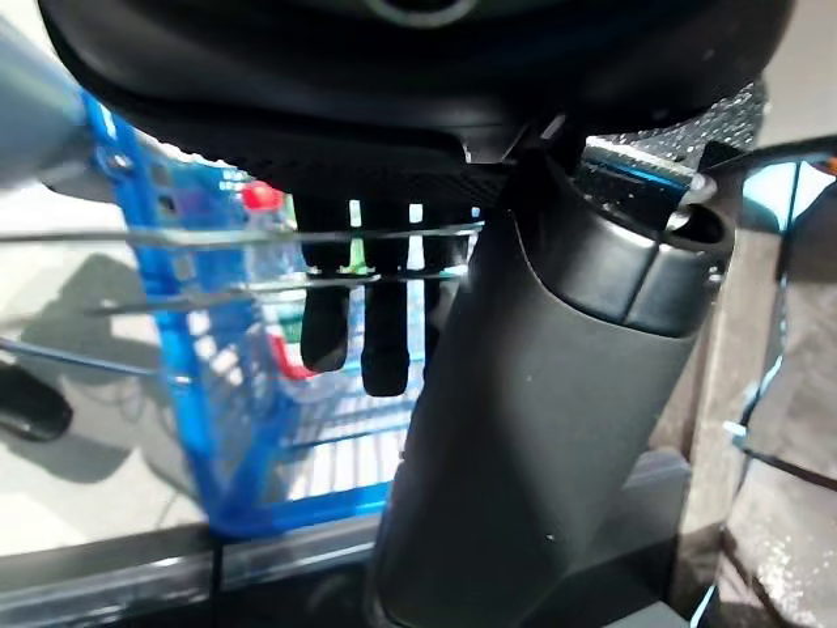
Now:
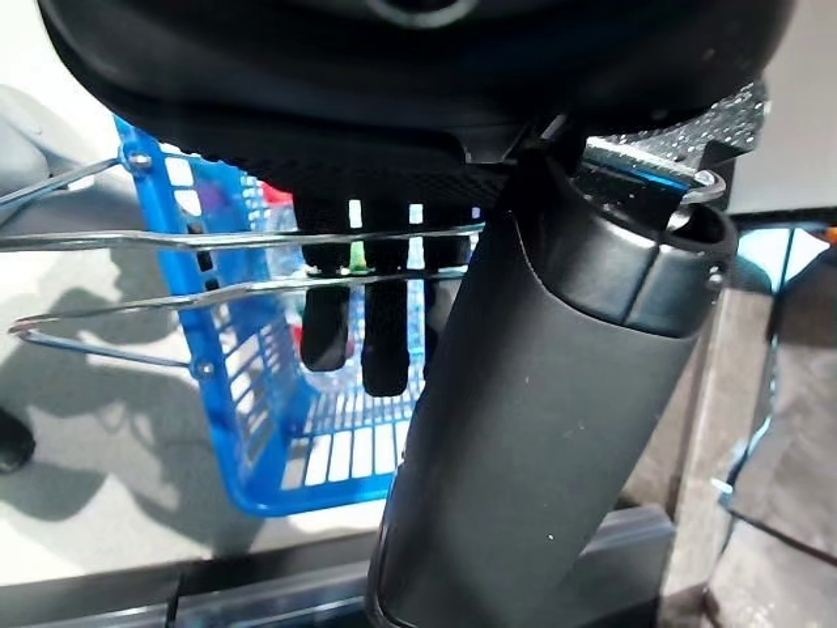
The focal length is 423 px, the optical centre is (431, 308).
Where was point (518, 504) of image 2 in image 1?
moved
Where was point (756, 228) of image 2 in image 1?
[762, 165]
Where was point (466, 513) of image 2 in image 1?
moved
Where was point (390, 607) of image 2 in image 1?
on the gripper
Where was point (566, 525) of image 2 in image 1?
on the gripper
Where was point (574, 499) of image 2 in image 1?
on the gripper
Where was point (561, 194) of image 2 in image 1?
on the gripper
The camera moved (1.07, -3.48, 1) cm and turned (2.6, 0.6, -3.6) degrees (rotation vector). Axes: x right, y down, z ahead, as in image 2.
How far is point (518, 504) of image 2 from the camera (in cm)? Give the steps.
Same point in image 1: it moved, so can't triangulate
Depth by eye ≈ 7.9 cm
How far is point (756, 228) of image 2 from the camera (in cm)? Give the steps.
Same point in image 1: (762, 165)
Lens distortion: small
With the camera's turn undone = (762, 165) rotated by (-2.6, -0.6, 3.6) degrees = (758, 207)
Shift in y = 207 − 228 = -21 px
Pixels from centre = 207 − 308 = -101 px
Depth = (focal length × move down − pixels from centre × move ahead) / shift = (423 × (-3.48) − (-101) × 1) / (-21) = (-1472.04 − (-101)) / (-21) = -1371.04 / (-21) = 65.3 cm
